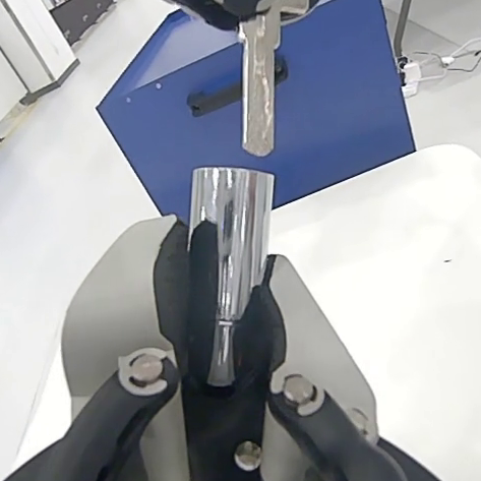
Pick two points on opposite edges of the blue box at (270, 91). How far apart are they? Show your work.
True span ≈ 39.9 cm
Edge pixels: (127, 158), (388, 38)
Span in the image = √((388 − 127)² + (158 − 38)²) = 287 px
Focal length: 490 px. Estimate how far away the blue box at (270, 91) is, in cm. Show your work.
Distance from the camera = focal length × true span / span in the image = 490 × 39.9 / 287 = 68.1 cm
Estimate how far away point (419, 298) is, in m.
0.462
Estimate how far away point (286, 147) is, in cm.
70.4
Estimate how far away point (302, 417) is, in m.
0.083
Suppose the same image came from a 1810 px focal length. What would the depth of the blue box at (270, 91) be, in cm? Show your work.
Distance from the camera = focal length × true span / span in the image = 1810 × 39.9 / 287 = 251.6 cm
